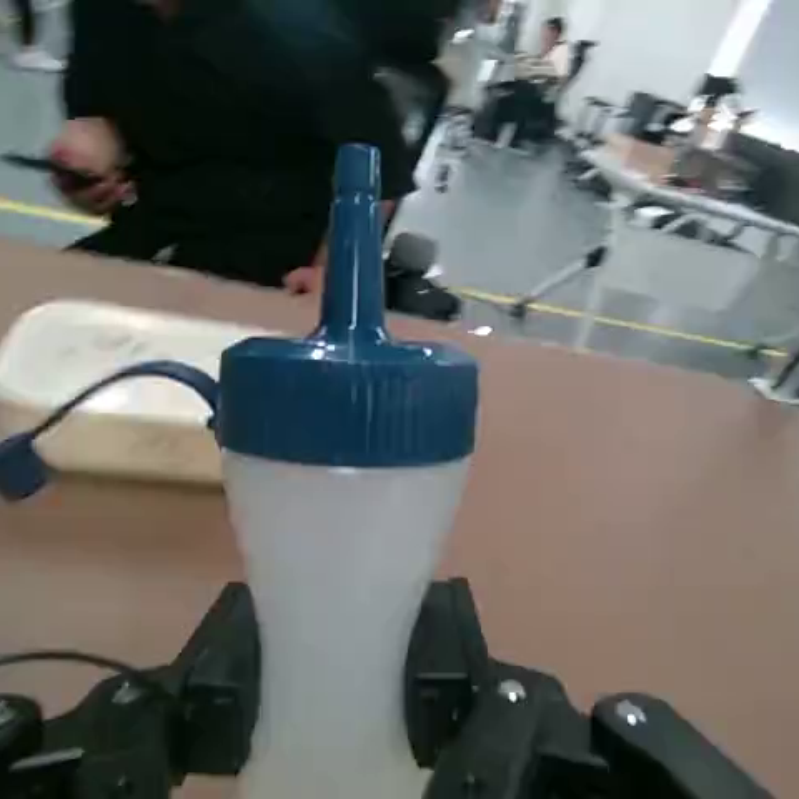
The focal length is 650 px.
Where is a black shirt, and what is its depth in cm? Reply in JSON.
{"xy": [235, 100], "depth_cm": 96.8}
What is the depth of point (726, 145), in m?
2.44
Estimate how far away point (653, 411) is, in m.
0.72
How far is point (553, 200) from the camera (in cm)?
498.8
